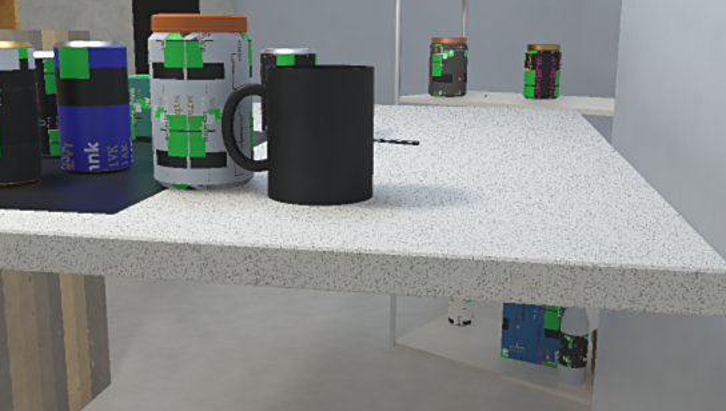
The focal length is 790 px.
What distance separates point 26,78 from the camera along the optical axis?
2.162ft

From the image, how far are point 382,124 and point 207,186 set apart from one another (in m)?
0.54

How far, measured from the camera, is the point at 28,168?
0.67 metres

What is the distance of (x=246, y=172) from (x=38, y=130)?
187 millimetres

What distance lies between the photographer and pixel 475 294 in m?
0.48

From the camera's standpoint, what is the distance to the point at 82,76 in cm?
70.6

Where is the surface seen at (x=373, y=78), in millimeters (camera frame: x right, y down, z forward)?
(8, -101, 623)

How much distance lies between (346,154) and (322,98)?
4.7 centimetres

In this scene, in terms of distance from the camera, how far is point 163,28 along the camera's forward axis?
0.64 metres

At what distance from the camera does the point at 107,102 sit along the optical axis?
719 mm

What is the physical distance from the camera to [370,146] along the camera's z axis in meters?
0.63

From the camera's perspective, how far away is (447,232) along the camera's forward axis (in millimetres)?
532

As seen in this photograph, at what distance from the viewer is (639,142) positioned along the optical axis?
45.63 inches

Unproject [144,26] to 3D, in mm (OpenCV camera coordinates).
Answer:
(-721, -593, 2580)

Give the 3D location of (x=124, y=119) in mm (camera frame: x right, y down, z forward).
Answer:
(-225, -81, 738)
